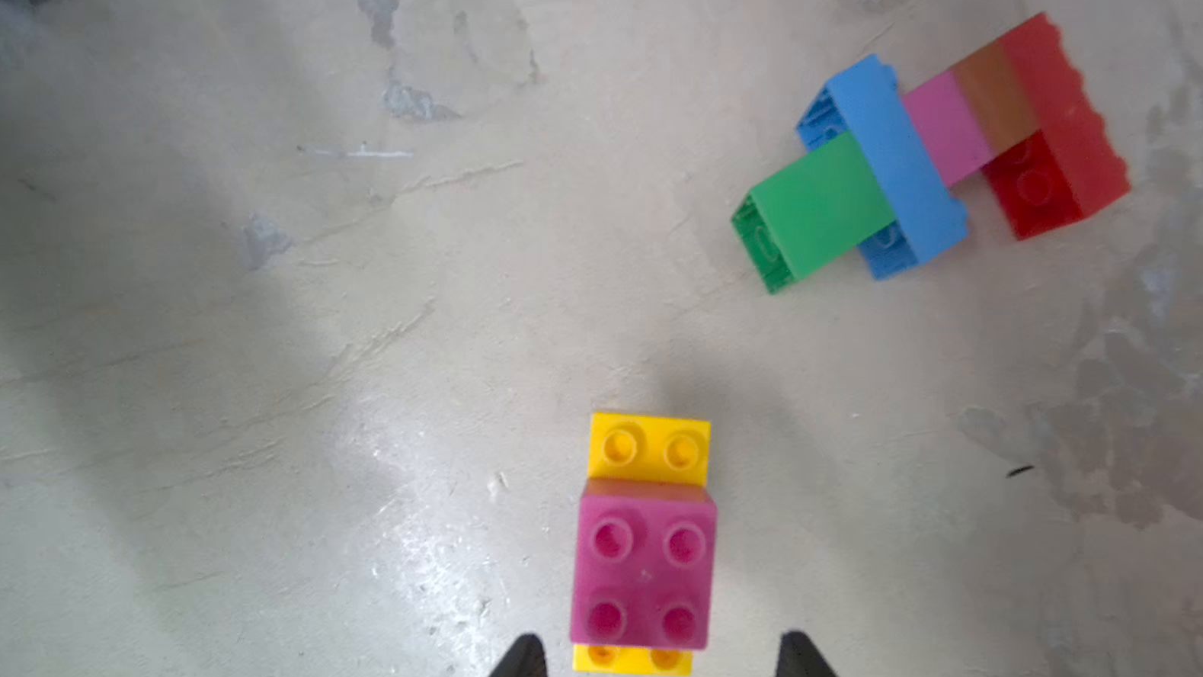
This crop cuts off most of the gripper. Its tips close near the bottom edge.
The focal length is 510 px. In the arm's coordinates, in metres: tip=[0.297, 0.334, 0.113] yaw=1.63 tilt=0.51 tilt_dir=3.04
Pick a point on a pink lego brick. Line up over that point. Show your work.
Pink lego brick: pixel (647, 526)
Spot straight below the gripper: (652, 602)
Offset right in the image ≈ -0.002 m
Offset up in the image ≈ 0.017 m
Image right, in the arm's axes = (cos(yaw), sin(yaw)) = (cos(1.63), sin(1.63)) = (-0.059, 0.998)
Image up, in the arm's axes = (-sin(yaw), cos(yaw)) = (-0.998, -0.059)
Move = offset right × image right + offset up × image up = -0.002 × (-0.059, 0.998) + 0.017 × (-0.998, -0.059) = (-0.017, -0.003) m
Target = tip + move = (0.297, 0.334) + (-0.017, -0.003) = (0.280, 0.331) m
Length of the move = √((-0.017)² + (-0.003)²) = 0.017 m
Lined up before moving (within 0.02 m)? 0.017 < 0.02, so yes
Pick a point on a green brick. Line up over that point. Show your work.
Green brick: pixel (819, 205)
Spot straight below the gripper: (652, 602)
Offset right in the image ≈ 0.055 m
Offset up in the image ≈ 0.106 m
Image right, in the arm's axes = (cos(yaw), sin(yaw)) = (cos(1.63), sin(1.63)) = (-0.059, 0.998)
Image up, in the arm's axes = (-sin(yaw), cos(yaw)) = (-0.998, -0.059)
Move = offset right × image right + offset up × image up = 0.055 × (-0.059, 0.998) + 0.106 × (-0.998, -0.059) = (-0.109, 0.049) m
Target = tip + move = (0.297, 0.334) + (-0.109, 0.049) = (0.188, 0.383) m
Length of the move = √((-0.109)² + 0.049²) = 0.120 m
Lined up before moving (within 0.02 m)? 0.120 ≥ 0.02, so no
